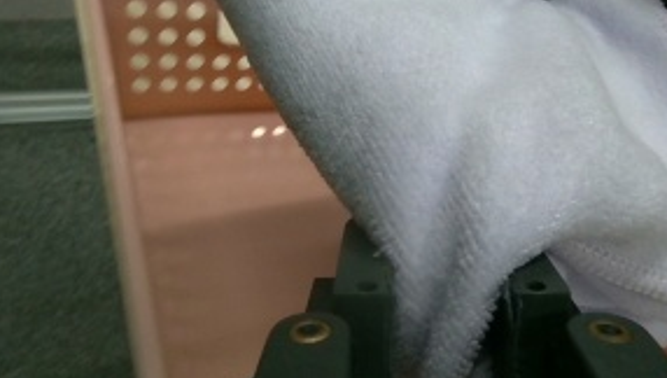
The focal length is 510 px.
How far is point (378,29) from me, looking through this camera? Answer in a sentence. The range from the camera to point (378,29) is 11.8cm.
The basket seen at (194,229): more than 43cm from the lens or not? Answer yes or no. no
what depth is point (360,87) at
Answer in a sentence. The camera sees point (360,87) at a depth of 9.1cm.
